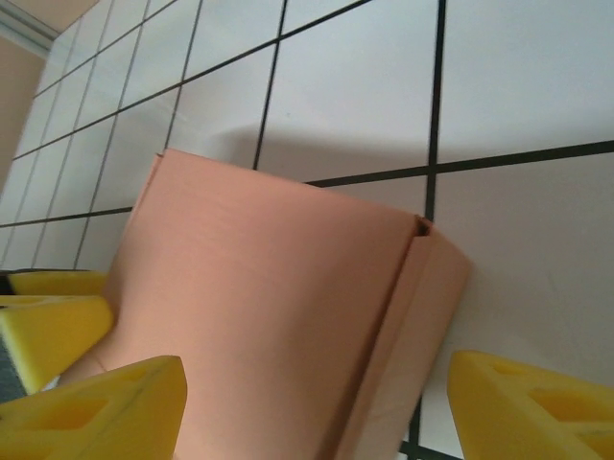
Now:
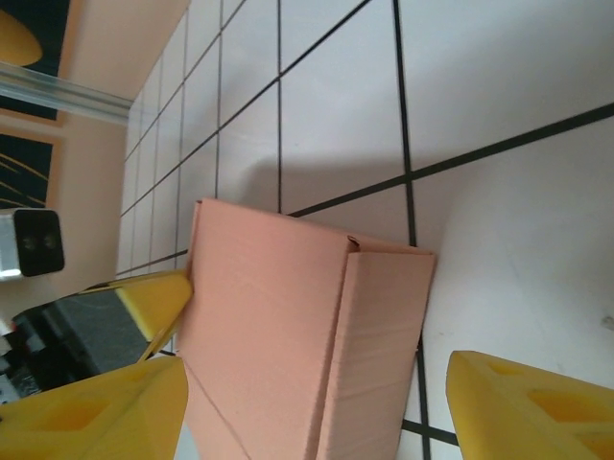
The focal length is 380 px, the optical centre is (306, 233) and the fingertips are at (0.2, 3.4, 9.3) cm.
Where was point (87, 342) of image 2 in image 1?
out of view
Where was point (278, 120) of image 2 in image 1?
[269, 85]
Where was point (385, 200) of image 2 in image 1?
[397, 190]
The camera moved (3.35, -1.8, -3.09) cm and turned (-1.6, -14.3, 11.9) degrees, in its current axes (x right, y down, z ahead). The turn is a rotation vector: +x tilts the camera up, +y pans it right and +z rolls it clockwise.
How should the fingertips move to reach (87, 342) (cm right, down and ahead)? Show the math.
Match in image 1: out of view, so can't triangulate
Estimated depth: about 20.4 cm
Right of the camera: about -11.9 cm
Down from the camera: about 5.9 cm
Offset = (right, down, depth) - fingertips = (-11.9, 5.9, 20.4) - (0.2, 3.4, 9.3) = (-12.1, 2.5, 11.1) cm
Would the fingertips close on that exact spot? no
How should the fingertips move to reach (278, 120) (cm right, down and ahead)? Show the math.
Match in image 1: (269, 85)
Lens distortion: small
With the camera's turn undone = (269, 85) rotated by (1.6, 14.3, -11.9) degrees = (333, 74)
Shift in x = 333 - 278 = 55 px
Pixels from centre = 333 - 306 = 27 px
Depth = (focal length * move right - pixels from centre * move ahead) / shift = (380 * 3.35 - 27 * (-3.09)) / 55 = (1273 - (-83.43)) / 55 = 1356.43 / 55 = 24.7 cm
Right of the camera = (x - centre x) * depth / focal length = (278 - 306) * 24.7 / 380 = -1.8 cm
Down from the camera = (y - centre y) * depth / focal length = (120 - 233) * 24.7 / 380 = -7.3 cm
Offset = (right, down, depth) - fingertips = (-1.8, -7.3, 24.7) - (0.2, 3.4, 9.3) = (-2.0, -10.7, 15.4) cm
Would the fingertips close on that exact spot? no
